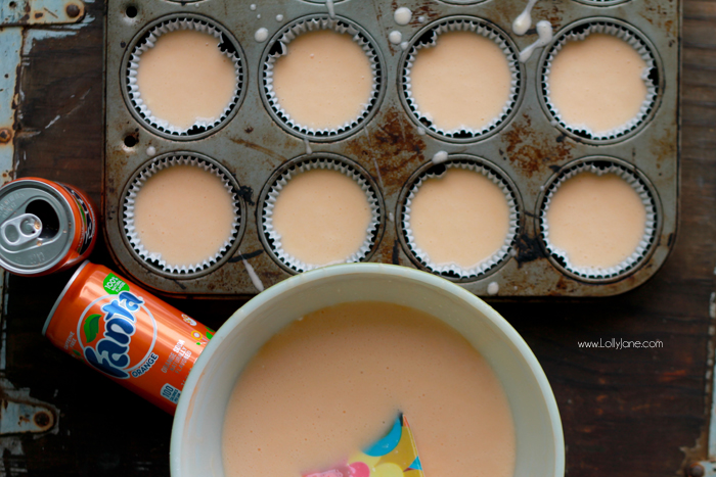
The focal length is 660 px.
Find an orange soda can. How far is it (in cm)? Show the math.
Location: (126, 333)
Endpoints: (62, 294), (187, 372)
Apparent span = sqrt((187 - 62)^2 + (372 - 294)^2) = 147 px
Physical span ≈ 7.9 cm
Depth = focal length * physical span / apparent span = 660 * 7.9 / 147 = 35.5 cm
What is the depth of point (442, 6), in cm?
39.2
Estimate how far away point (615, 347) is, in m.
0.407
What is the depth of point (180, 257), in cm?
39.6
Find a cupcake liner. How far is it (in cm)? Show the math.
Location: (282, 51)
Endpoints: (310, 135), (326, 16)
Apparent span = sqrt((326 - 310)^2 + (135 - 16)^2) = 120 px
Physical span ≈ 7.2 cm
Depth = focal length * physical span / apparent span = 660 * 7.2 / 120 = 39.6 cm
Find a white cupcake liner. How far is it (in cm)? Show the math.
Location: (158, 255)
Endpoints: (170, 156), (181, 274)
Apparent span = sqrt((181 - 170)^2 + (274 - 156)^2) = 119 px
Physical span ≈ 7.0 cm
Depth = focal length * physical span / apparent span = 660 * 7.0 / 119 = 38.8 cm
